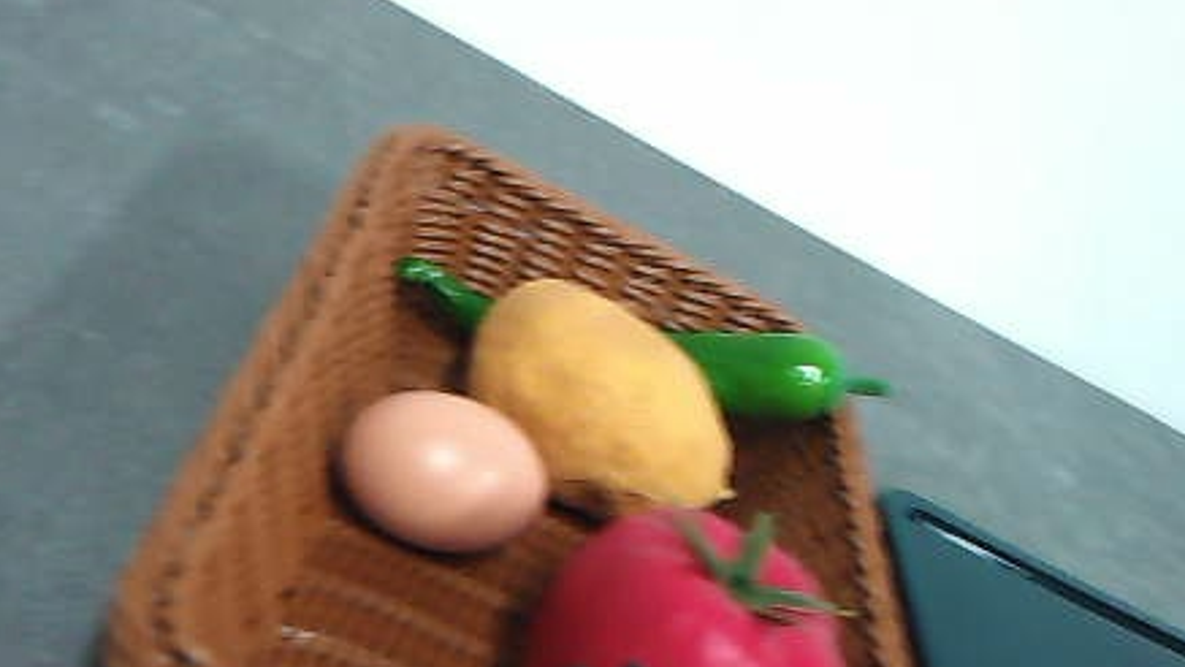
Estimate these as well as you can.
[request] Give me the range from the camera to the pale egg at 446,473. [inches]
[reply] About 13.0 inches
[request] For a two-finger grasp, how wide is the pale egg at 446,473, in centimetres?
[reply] About 6.0 centimetres
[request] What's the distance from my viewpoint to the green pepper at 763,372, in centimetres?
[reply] About 43.2 centimetres
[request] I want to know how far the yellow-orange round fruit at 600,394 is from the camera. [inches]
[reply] About 14.5 inches
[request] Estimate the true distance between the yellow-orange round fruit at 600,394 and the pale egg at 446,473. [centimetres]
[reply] About 5.9 centimetres
